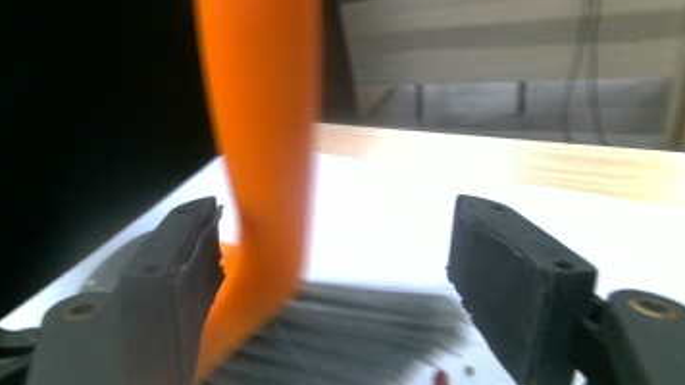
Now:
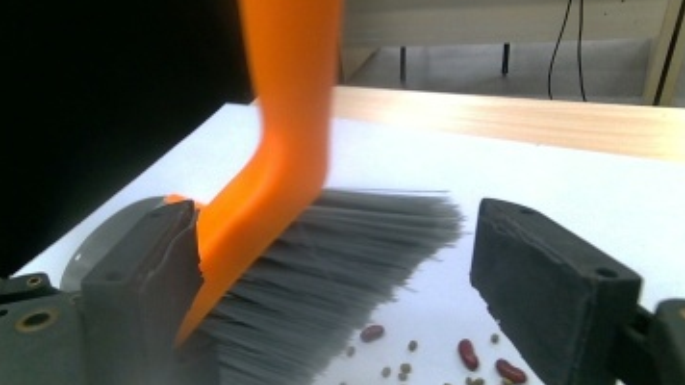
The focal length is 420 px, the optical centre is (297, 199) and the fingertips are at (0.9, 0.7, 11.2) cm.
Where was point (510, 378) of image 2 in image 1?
out of view
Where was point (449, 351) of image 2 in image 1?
[424, 381]
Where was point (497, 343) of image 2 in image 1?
[471, 375]
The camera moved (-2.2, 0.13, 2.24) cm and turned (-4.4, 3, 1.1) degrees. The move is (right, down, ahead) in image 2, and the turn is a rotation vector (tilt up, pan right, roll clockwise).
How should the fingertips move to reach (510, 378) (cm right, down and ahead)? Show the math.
Same point in image 1: out of view, so can't triangulate
Depth ~ 21.7 cm
Right of the camera ~ 11.2 cm
Down from the camera ~ 9.4 cm
From the fingertips = (right, down, depth) - fingertips = (11.2, 9.4, 21.7) - (0.9, 0.7, 11.2) = (10.3, 8.7, 10.5) cm
If I closed now, would that point be between the fingertips? no
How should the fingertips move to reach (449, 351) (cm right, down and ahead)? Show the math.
Same point in image 1: (424, 381)
Lens distortion: small
Corrected for the turn = (424, 381) rotated by (4.4, -3, -1.1) degrees = (400, 339)
Shift in x = 400 - 449 = -49 px
Pixels from centre = 400 - 297 = 103 px
Depth = (focal length * move right - pixels from centre * move ahead) / shift = (420 * (-2.2) - 103 * 2.24) / (-49) = (-924 - 230.72) / (-49) = -1154.72 / (-49) = 23.6 cm
Right of the camera = (x - centre x) * depth / focal length = (449 - 297) * 23.6 / 420 = 8.5 cm
Down from the camera = (y - centre y) * depth / focal length = (351 - 199) * 23.6 / 420 = 8.5 cm
From the fingertips = (right, down, depth) - fingertips = (8.5, 8.5, 23.6) - (0.9, 0.7, 11.2) = (7.6, 7.8, 12.4) cm
If I closed now, would that point be between the fingertips? no
